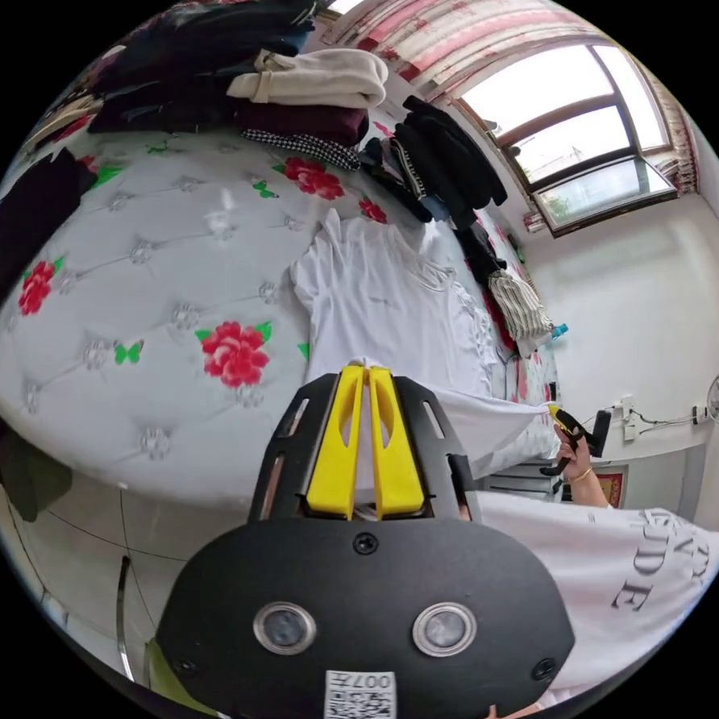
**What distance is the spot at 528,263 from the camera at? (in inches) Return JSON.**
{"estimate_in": 69.0}

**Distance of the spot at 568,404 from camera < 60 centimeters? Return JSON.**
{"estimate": false}

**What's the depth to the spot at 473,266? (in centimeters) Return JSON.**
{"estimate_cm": 76.2}

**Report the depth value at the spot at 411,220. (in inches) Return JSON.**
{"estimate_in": 22.9}

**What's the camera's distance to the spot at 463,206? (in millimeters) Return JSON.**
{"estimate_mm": 461}

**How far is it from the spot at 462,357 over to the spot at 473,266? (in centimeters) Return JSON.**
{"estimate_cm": 45.6}

